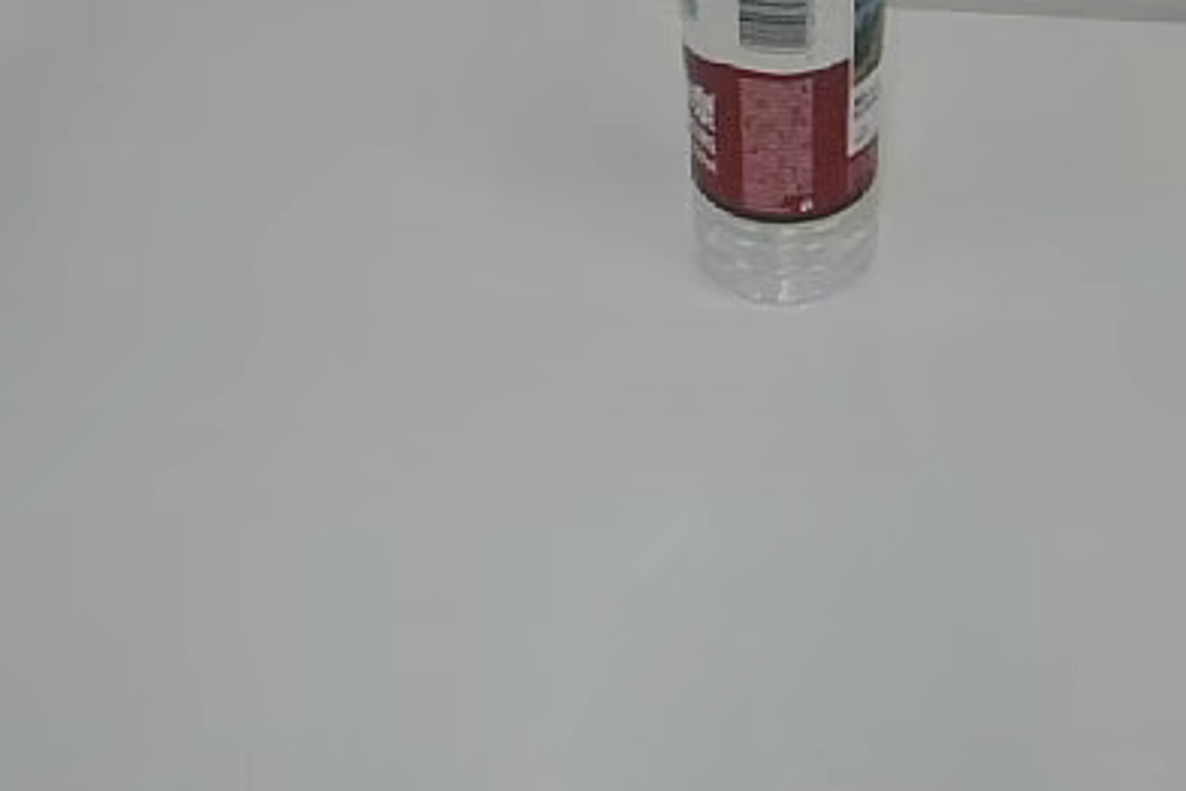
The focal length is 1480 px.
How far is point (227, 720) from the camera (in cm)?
40.2
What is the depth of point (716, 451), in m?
0.463
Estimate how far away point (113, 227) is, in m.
0.526
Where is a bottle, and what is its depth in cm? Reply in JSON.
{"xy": [786, 22], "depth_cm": 42.7}
